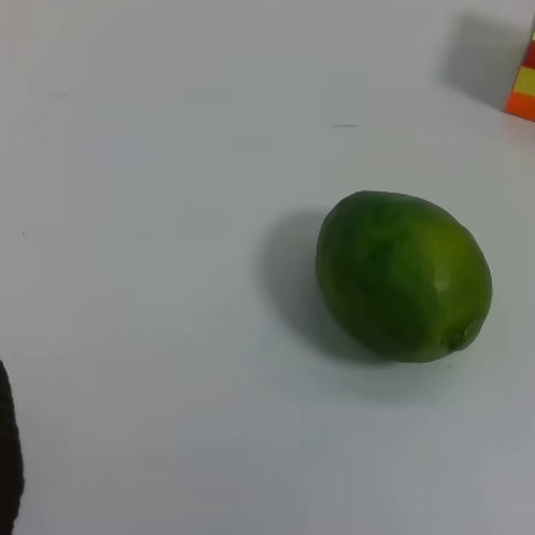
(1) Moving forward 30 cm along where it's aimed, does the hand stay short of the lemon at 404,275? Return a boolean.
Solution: false
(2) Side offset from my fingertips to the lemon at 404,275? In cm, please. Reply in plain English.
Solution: Compared with the fingertips, the lemon at 404,275 sits off to the side by 2.1 cm right.
